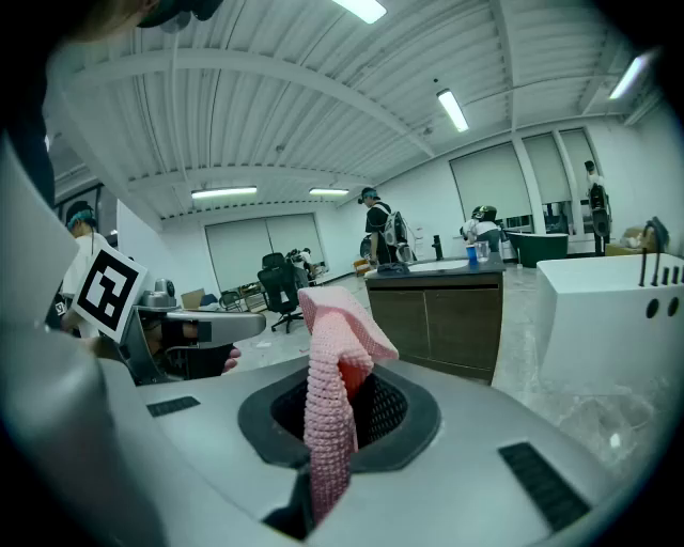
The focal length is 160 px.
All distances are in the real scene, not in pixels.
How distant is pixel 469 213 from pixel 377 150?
253.2cm

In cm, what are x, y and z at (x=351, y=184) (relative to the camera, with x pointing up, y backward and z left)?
(258.6, -434.2, -25.9)

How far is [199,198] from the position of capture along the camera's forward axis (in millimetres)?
2634

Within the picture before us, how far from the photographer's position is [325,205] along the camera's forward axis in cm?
535.2

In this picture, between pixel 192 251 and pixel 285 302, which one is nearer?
pixel 285 302

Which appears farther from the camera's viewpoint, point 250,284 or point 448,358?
point 250,284

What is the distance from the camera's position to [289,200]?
4586mm

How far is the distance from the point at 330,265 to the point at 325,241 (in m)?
0.796

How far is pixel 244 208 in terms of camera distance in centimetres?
393.5

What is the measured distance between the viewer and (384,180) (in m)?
4.145

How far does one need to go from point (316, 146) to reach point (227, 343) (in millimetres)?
3258

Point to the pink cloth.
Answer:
(332,334)

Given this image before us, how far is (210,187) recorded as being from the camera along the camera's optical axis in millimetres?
2462

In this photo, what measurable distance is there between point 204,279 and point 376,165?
5.216m

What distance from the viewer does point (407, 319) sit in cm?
92.9

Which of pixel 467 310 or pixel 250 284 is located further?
pixel 250 284

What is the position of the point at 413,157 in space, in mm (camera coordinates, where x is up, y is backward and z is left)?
(2902, -3358, -1771)

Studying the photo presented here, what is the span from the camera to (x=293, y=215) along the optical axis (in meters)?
4.876
